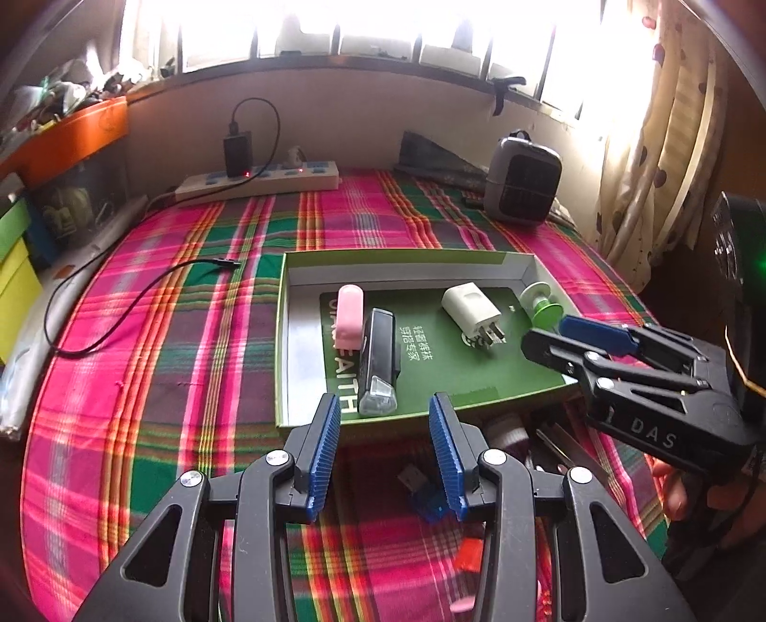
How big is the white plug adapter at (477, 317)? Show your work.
True size: about 5.9 cm
Opposite edges: (454, 286), (497, 342)
Apparent size = sqrt((497 - 454)^2 + (342 - 286)^2) = 71 px
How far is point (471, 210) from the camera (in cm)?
42.1
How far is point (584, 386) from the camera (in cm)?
10.7
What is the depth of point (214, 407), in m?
0.16
